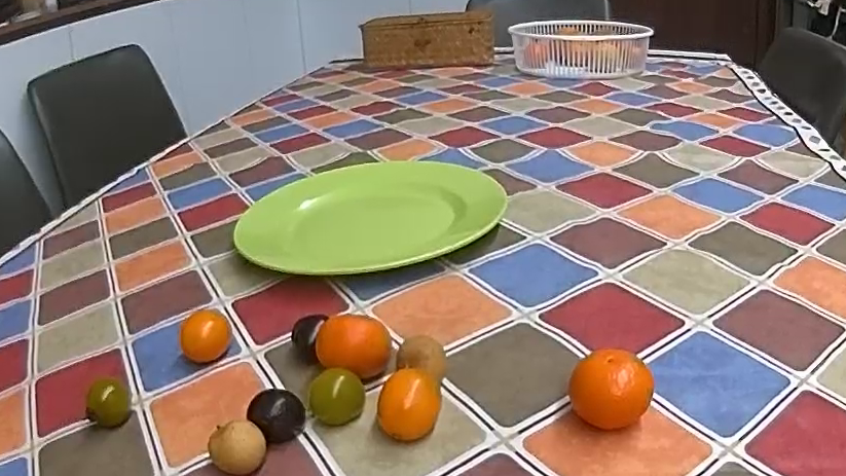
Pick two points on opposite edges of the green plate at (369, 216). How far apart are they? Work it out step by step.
Physical size ~ 21.6 cm
Opposite edges: (233, 236), (507, 199)
Apparent size = sqrt((507 - 233)**2 + (236 - 199)**2) = 276 px
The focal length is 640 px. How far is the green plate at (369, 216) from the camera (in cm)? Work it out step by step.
Distance = focal length * physical size / apparent size = 640 * 21.6 / 276 = 50.1 cm
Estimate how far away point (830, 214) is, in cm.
50.5
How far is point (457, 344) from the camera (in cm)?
35.4
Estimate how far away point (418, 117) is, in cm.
80.3
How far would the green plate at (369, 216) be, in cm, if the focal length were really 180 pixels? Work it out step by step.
Distance = focal length * physical size / apparent size = 180 * 21.6 / 276 = 14.1 cm
